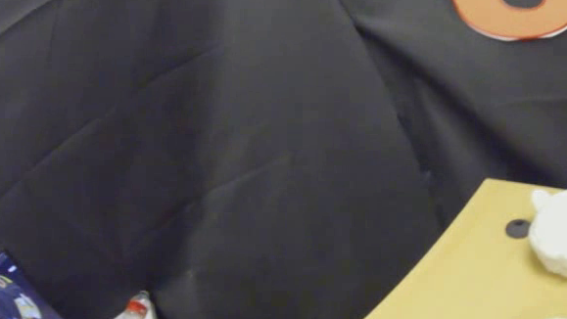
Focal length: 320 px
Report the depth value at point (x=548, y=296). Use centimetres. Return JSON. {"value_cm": 31.0}
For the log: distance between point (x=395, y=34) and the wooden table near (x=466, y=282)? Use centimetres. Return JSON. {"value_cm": 69.3}
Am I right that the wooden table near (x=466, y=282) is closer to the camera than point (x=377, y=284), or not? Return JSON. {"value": true}
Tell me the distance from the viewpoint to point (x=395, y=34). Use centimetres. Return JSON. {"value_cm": 73.2}
